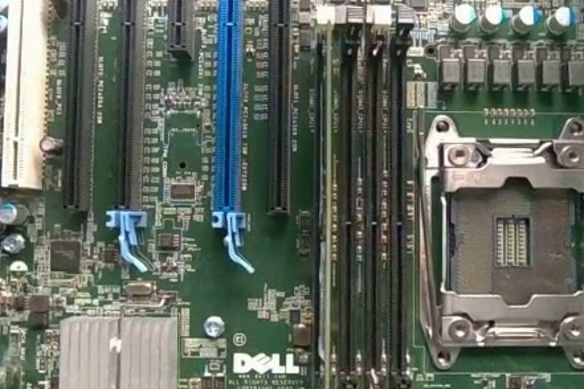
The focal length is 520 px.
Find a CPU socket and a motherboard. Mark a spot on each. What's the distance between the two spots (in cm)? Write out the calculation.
CPU socket: pixel (514, 248), depth ≈ 21.4 cm
Motherboard: pixel (329, 148), depth ≈ 20.6 cm
Difference in the image plane ≈ 8.6 cm
Depth difference = 21.4 - 20.6 = 0.8 cm
Straight-line distance = √(difference in the image plane² + depth difference²) = √(8.6² + 0.8²) = 8.6 cm
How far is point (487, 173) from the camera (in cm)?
20.9
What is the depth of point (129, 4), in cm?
21.1
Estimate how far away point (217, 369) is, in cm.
21.2
